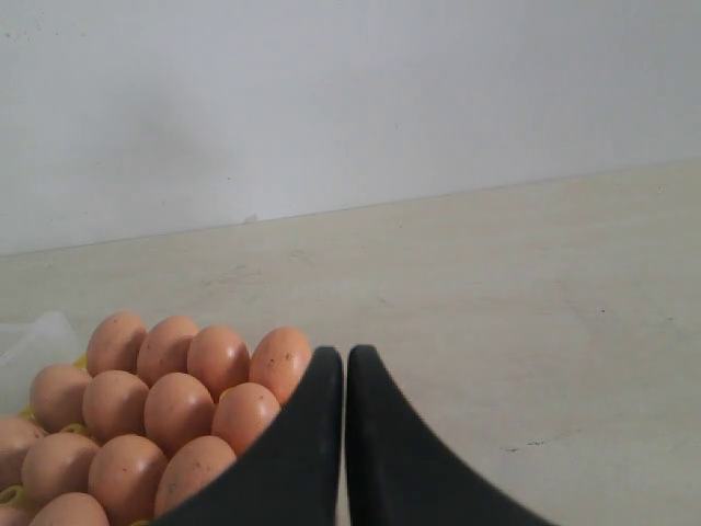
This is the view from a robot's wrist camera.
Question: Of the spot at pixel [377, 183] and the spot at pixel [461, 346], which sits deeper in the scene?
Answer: the spot at pixel [377, 183]

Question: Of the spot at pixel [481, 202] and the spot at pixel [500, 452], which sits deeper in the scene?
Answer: the spot at pixel [481, 202]

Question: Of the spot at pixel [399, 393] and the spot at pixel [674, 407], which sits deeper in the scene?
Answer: the spot at pixel [674, 407]

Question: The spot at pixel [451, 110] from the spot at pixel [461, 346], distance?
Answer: 31.5 centimeters

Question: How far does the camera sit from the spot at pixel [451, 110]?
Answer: 63.7 centimeters

